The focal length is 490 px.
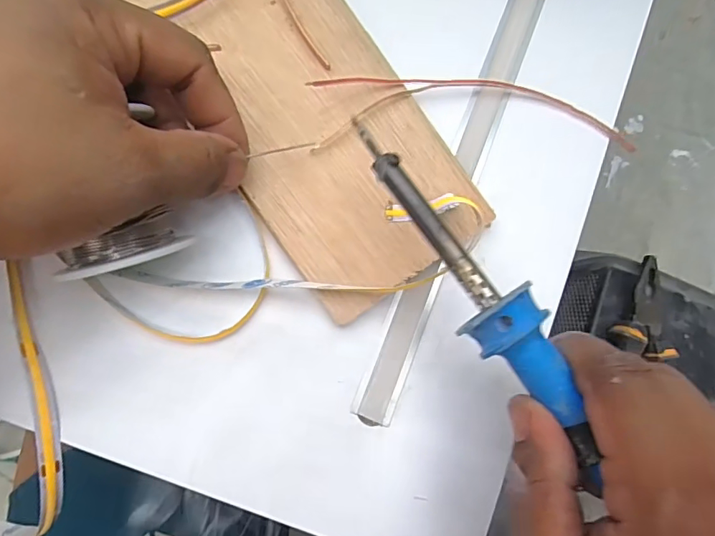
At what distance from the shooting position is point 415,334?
23.6 centimetres

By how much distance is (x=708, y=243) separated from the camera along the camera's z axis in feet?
2.657

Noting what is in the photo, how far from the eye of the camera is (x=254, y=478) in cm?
21.2

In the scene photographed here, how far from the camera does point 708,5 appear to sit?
89.9 centimetres

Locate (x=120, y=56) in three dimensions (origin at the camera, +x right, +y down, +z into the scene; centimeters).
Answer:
(-7.6, -6.7, 15.7)

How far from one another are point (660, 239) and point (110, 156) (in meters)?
0.855

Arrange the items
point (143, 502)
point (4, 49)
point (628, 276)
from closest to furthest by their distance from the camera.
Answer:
1. point (4, 49)
2. point (143, 502)
3. point (628, 276)

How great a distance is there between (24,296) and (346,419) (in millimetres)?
145

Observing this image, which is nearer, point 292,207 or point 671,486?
point 671,486

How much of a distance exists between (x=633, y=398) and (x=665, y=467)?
21mm

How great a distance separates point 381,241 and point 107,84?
0.414 ft

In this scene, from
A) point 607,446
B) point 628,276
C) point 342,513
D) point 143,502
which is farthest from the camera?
point 628,276

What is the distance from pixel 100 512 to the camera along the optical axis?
329 mm

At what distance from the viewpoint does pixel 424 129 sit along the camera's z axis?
24.3 centimetres

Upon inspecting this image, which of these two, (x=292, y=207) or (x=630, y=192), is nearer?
(x=292, y=207)

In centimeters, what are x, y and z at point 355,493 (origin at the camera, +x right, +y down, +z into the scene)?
(-0.1, 10.0, 21.9)

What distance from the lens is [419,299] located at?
239 mm

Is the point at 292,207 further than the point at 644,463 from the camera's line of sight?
Yes

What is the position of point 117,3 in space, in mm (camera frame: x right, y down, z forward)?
(-76, -84, 156)

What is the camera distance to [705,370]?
0.455m

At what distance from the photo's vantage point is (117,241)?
181mm

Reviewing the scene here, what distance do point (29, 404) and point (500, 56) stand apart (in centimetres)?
27.7

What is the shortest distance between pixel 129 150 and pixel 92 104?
1.5cm
